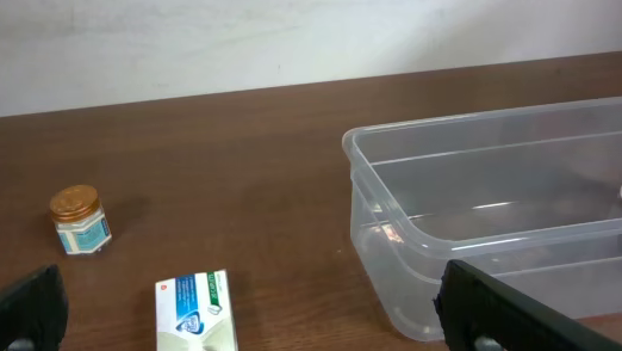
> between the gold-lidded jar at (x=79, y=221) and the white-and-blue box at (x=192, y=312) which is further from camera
The gold-lidded jar.
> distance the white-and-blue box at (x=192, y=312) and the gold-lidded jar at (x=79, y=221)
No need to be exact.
13 centimeters.
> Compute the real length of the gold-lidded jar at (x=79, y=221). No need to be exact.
6 centimeters.
